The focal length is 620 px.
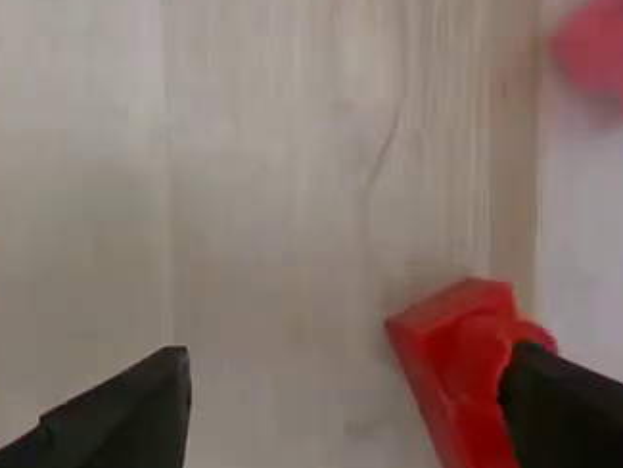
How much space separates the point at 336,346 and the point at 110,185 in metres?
0.078

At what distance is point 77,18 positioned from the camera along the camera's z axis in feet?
0.501

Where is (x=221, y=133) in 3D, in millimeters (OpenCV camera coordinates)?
(-24, -27, 166)

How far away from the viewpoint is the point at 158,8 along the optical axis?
15.9 centimetres

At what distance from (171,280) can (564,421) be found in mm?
108

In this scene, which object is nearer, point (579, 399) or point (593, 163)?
point (579, 399)

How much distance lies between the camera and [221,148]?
16.7 cm

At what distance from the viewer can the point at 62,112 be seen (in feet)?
0.501

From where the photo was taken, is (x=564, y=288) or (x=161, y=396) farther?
(x=564, y=288)

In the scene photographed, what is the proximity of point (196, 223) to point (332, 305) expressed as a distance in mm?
46

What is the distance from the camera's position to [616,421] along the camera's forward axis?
0.251 feet

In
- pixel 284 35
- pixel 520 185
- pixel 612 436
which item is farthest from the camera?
pixel 520 185

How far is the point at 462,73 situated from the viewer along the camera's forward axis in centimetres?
18.9

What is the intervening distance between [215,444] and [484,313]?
0.273 feet

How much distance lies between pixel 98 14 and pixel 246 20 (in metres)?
0.038

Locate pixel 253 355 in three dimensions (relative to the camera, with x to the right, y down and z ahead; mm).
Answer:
(-16, 35, 173)

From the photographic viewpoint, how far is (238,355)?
171 mm

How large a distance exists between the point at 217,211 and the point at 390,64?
0.066 meters

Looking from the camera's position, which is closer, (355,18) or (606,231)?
(355,18)

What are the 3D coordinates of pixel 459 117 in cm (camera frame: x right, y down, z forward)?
(4.4, -3.5, 19.0)

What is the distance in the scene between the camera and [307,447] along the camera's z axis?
0.591 ft

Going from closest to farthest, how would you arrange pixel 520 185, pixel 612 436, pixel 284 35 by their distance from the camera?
pixel 612 436 < pixel 284 35 < pixel 520 185

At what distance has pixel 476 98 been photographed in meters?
0.191
